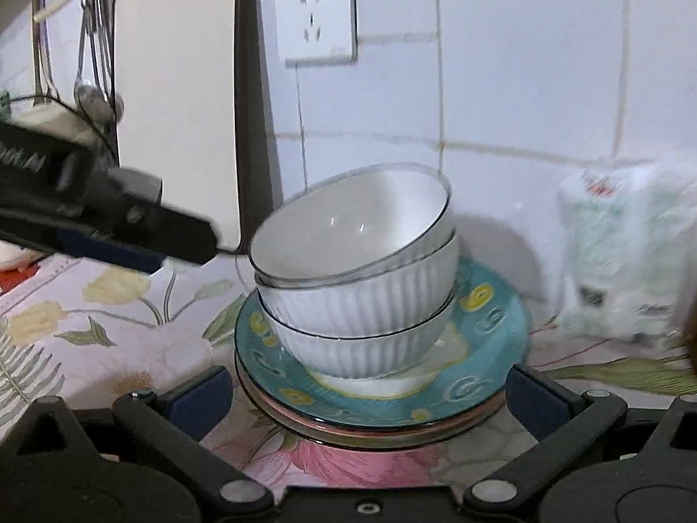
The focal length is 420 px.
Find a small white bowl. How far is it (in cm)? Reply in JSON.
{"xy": [391, 300], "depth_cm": 20.8}
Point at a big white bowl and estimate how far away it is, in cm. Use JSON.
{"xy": [363, 223], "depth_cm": 26.0}
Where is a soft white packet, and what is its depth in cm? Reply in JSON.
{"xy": [629, 213], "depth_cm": 26.9}
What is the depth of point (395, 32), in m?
0.33
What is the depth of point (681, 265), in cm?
25.9
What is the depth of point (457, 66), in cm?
31.6
